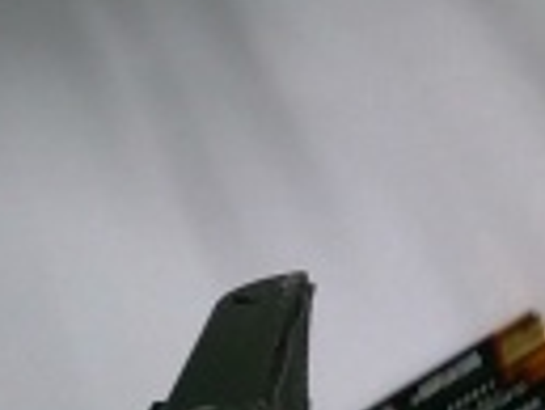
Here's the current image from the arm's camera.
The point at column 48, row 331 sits 26.8 cm from the camera.
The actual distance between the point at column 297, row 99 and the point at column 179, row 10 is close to 6.0 cm.
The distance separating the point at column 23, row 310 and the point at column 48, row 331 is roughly 1.2 cm.
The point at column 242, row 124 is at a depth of 28.5 cm.
